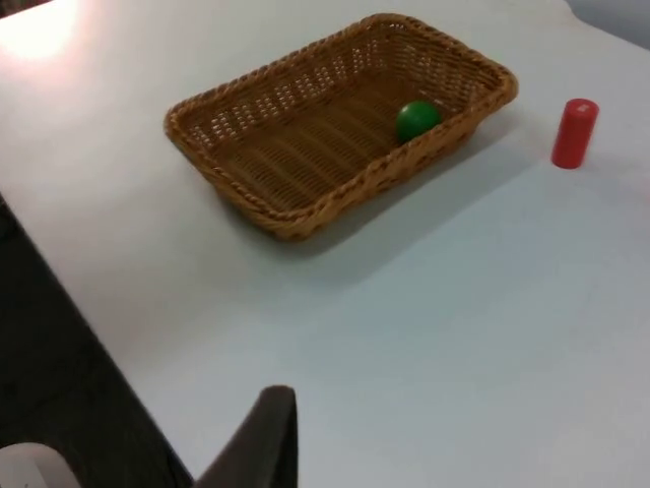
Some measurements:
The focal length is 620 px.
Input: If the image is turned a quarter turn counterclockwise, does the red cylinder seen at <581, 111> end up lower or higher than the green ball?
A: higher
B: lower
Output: A
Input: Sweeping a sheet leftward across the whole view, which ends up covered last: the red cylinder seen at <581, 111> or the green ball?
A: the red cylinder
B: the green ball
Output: B
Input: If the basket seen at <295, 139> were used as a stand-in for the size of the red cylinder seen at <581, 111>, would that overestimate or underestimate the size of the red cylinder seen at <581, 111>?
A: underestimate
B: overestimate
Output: B
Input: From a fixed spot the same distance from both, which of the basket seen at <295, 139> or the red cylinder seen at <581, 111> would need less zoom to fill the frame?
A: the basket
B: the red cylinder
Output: A
